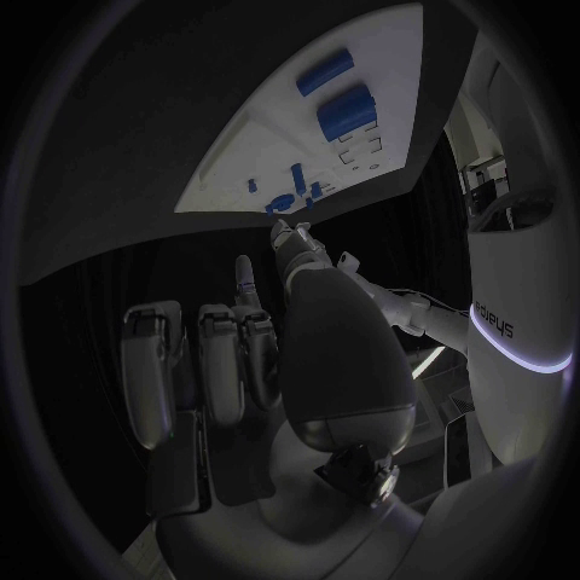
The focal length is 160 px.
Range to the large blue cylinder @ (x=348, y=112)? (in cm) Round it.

11 centimeters

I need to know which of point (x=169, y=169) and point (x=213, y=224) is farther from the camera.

point (x=213, y=224)

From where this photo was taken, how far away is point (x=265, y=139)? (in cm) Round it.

15 centimeters

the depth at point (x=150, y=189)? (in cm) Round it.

17 centimeters

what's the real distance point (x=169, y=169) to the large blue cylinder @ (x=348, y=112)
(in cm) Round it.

21 centimeters

